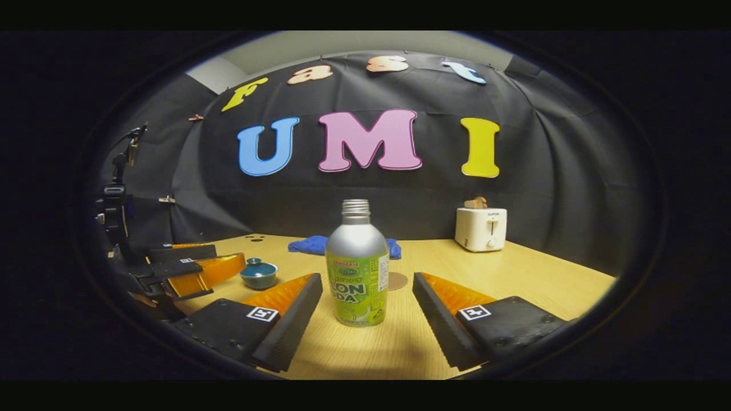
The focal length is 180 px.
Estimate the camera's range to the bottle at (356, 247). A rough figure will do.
16 centimetres
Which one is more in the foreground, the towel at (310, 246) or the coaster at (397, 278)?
the coaster
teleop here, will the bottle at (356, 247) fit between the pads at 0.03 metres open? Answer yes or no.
no
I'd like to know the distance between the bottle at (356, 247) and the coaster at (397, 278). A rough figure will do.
24 centimetres
